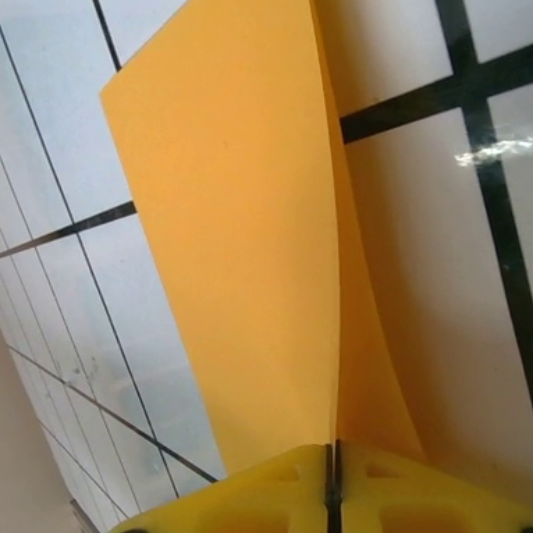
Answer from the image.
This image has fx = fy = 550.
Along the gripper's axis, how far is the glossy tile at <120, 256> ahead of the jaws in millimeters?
104
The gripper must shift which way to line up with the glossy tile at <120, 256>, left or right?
left
